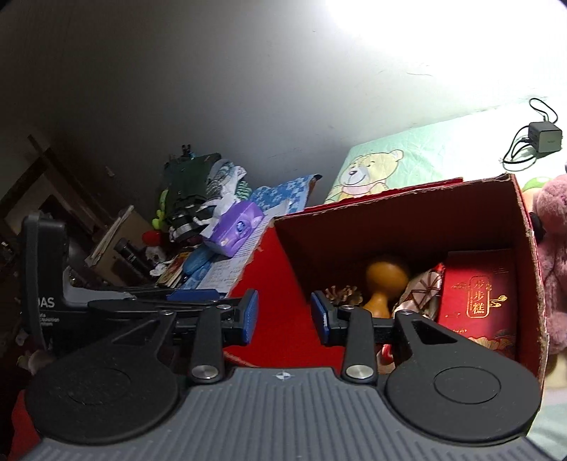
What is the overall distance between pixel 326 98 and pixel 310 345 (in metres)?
0.58

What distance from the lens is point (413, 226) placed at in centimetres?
25.6

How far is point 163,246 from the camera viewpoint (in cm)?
98.0

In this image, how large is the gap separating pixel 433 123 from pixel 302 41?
1.224 ft

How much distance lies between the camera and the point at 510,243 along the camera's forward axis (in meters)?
0.20

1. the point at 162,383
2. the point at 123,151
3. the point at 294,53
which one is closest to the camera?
the point at 162,383

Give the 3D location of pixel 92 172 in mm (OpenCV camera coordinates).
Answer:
(-1429, -435, 1550)

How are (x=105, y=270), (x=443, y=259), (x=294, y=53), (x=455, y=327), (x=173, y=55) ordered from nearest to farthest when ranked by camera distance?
(x=455, y=327) < (x=443, y=259) < (x=294, y=53) < (x=173, y=55) < (x=105, y=270)

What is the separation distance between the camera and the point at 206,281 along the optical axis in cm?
63.6

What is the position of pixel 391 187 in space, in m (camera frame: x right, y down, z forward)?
(0.197, -0.082, 0.466)

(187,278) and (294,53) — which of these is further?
(187,278)

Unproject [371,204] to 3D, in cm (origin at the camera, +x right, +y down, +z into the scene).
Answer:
(8.8, -2.7, 26.1)

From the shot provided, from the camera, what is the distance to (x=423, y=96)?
0.50 meters

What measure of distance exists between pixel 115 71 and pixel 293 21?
0.79 m

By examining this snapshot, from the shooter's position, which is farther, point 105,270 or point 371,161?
point 105,270

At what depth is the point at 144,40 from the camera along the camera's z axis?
0.64m

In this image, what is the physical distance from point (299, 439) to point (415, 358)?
0.124 feet

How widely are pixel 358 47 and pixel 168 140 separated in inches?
32.32

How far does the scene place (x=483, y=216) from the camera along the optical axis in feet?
0.67

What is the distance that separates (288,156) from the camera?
0.82 metres

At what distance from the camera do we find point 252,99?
705 millimetres

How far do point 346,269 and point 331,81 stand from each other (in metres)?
0.48

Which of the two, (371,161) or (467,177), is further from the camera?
(371,161)
